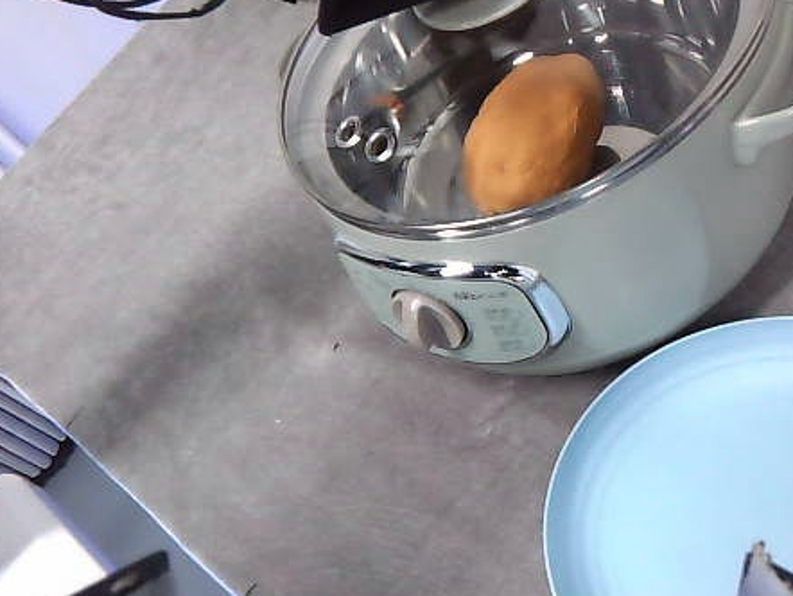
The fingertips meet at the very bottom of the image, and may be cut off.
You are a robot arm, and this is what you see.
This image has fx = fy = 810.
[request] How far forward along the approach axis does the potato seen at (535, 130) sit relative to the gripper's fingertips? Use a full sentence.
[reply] The forward distance from the fingertips along the tool axis to the potato seen at (535, 130) is 30.6 cm.
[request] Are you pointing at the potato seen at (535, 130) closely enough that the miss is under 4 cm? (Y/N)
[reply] N
